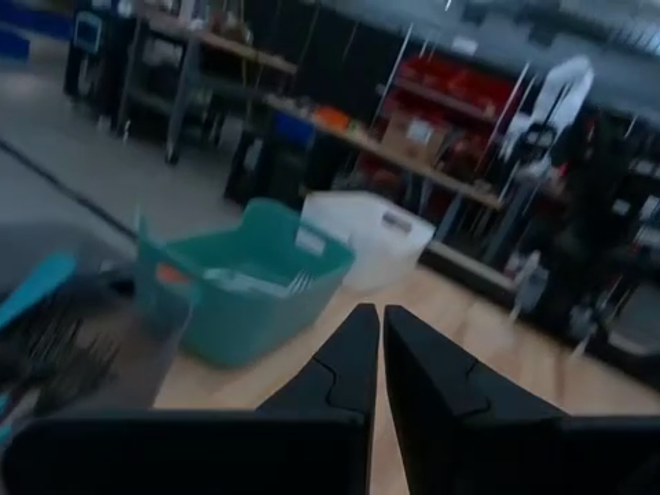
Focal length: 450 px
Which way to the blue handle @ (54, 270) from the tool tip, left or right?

left

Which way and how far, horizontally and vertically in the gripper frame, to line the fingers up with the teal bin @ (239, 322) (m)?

left: 0.089 m; down: 0.106 m

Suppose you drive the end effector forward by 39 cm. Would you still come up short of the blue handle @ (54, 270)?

no

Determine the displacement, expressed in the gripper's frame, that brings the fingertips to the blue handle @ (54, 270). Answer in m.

left: 0.209 m; down: 0.059 m; forward: 0.181 m

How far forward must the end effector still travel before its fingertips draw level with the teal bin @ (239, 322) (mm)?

approx. 194 mm

